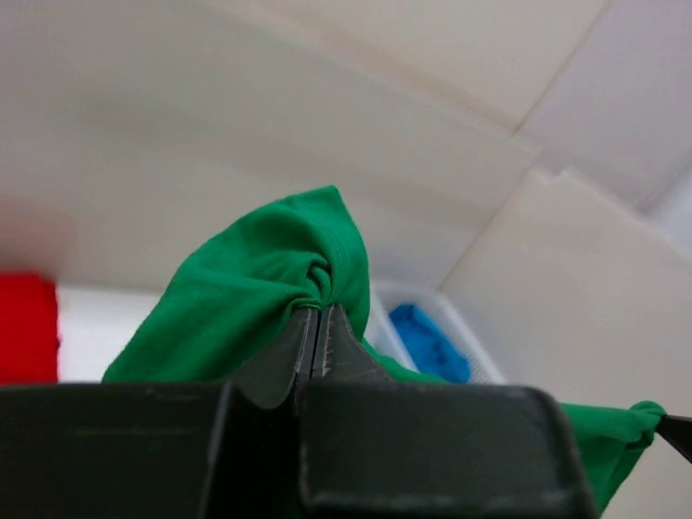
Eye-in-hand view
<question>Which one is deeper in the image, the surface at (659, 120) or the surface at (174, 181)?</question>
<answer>surface at (659, 120)</answer>
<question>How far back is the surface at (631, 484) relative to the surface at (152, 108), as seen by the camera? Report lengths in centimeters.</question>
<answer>14.6</answer>
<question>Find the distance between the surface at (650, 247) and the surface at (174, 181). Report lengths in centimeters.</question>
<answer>83.7</answer>
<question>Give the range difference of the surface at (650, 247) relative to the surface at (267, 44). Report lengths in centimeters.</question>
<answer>15.8</answer>
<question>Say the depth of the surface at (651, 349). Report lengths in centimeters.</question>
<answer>74.0</answer>
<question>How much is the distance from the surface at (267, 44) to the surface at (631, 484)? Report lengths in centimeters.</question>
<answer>95.2</answer>
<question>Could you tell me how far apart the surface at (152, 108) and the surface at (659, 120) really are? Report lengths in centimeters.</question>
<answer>111.8</answer>
